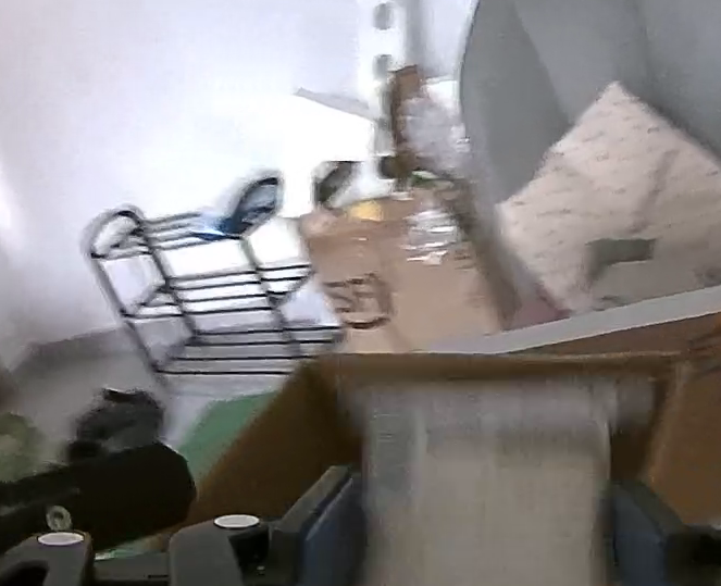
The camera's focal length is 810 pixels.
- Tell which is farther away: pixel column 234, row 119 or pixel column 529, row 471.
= pixel column 234, row 119
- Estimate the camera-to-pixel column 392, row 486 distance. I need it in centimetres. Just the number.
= 13.3
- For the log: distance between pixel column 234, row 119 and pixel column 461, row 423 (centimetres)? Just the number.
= 205.6
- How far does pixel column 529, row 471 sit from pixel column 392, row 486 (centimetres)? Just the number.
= 2.3
